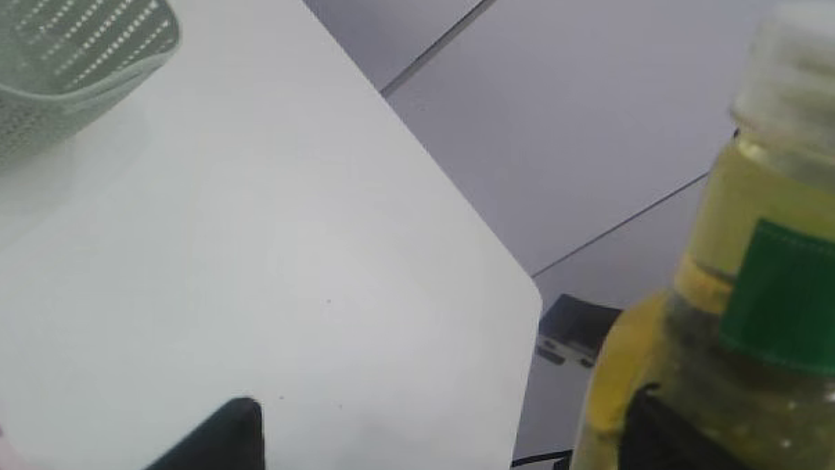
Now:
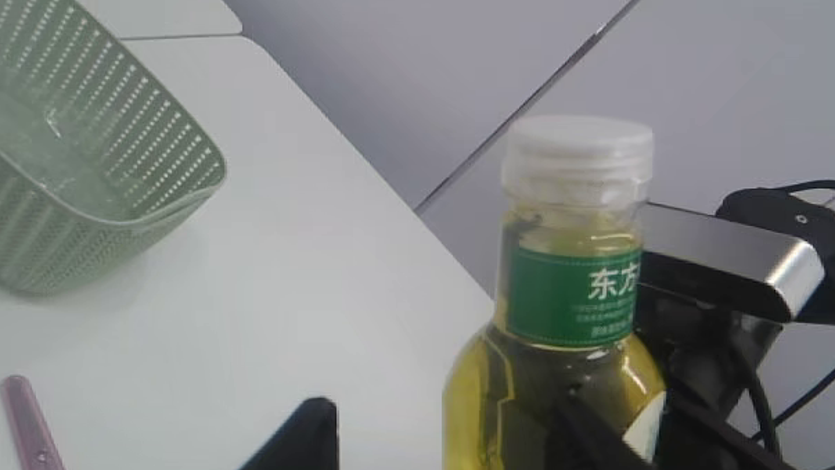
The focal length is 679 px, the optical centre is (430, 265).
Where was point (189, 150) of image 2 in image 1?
[127, 2]
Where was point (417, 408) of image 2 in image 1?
[397, 321]
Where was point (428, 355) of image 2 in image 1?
[404, 261]
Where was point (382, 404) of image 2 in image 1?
[361, 318]
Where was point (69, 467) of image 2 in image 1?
[2, 418]
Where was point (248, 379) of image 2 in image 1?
[213, 293]
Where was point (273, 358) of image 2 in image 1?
[239, 268]
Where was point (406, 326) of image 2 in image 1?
[380, 229]
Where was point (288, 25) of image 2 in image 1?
out of view
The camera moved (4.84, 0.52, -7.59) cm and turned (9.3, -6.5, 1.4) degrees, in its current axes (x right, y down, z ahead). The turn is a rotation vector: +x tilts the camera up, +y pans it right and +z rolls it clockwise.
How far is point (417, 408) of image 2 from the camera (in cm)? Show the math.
Match in image 1: (397, 321)
Lens distortion: small
Without the rotation = (397, 321) rotated by (-9.3, 6.5, -1.4) degrees = (477, 435)
Parallax in x = 477 − 417 = 60 px
Pixels from centre = 477 − 430 = 47 px
Depth = (focal length × move right − pixels from centre × move ahead) / parallax = (679 × 4.84 − 47 × (-7.59)) / 60 = (3286.36 − (-356.73)) / 60 = 3643.09 / 60 = 60.7 cm
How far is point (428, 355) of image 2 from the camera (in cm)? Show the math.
Match in image 1: (404, 261)
Lens distortion: small
Without the rotation = (404, 261) rotated by (-9.3, 6.5, -1.4) degrees = (483, 372)
Parallax in x = 483 − 428 = 55 px
Pixels from centre = 483 − 430 = 53 px
Depth = (focal length × move right − pixels from centre × move ahead) / parallax = (679 × 4.84 − 53 × (-7.59)) / 55 = (3286.36 − (-402.27)) / 55 = 3688.63 / 55 = 67.1 cm
